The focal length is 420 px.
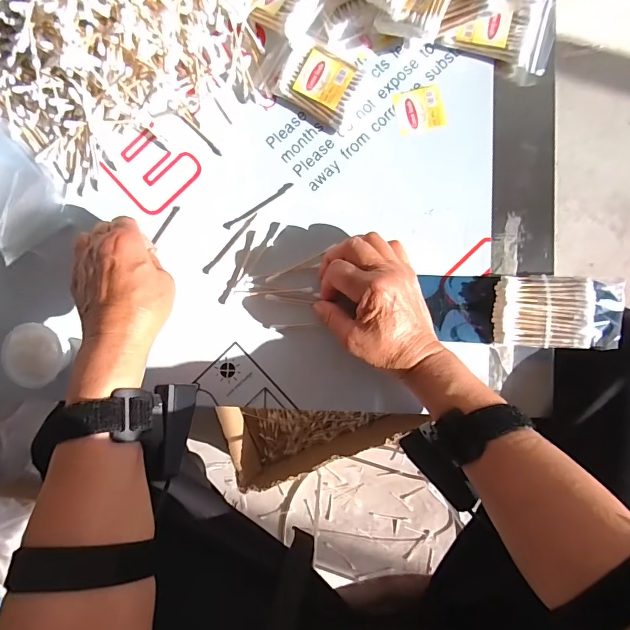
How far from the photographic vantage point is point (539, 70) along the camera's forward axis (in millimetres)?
376

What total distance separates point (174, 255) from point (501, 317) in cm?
30.0

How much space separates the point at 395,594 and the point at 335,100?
46.0 cm

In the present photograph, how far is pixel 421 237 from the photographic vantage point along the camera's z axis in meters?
0.385

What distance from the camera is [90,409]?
0.266 m

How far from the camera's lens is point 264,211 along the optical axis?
38.8 cm

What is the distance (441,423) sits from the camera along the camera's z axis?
12.39 inches

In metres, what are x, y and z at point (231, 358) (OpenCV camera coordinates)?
(-0.077, 0.040, 0.386)

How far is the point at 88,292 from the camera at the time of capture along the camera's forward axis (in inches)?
12.45

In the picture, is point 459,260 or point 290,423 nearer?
point 459,260

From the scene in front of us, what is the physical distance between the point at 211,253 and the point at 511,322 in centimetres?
27.6

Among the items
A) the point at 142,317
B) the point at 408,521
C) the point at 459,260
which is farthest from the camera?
the point at 408,521

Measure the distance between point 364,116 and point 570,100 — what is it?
0.731 m

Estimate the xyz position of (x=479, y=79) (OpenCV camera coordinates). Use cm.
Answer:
(15.1, -21.7, 38.5)

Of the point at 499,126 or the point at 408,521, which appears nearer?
the point at 499,126

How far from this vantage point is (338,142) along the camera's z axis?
388 mm

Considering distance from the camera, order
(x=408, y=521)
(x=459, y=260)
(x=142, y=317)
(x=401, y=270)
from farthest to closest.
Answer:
(x=408, y=521), (x=459, y=260), (x=401, y=270), (x=142, y=317)

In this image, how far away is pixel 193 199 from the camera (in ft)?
1.286

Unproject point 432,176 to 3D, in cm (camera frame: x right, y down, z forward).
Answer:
(10.9, -12.8, 38.7)

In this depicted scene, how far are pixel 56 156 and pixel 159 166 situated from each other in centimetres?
9.7

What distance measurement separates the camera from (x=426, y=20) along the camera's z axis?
34.8 centimetres

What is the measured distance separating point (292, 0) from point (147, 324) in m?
0.306

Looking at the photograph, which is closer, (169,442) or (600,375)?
(169,442)
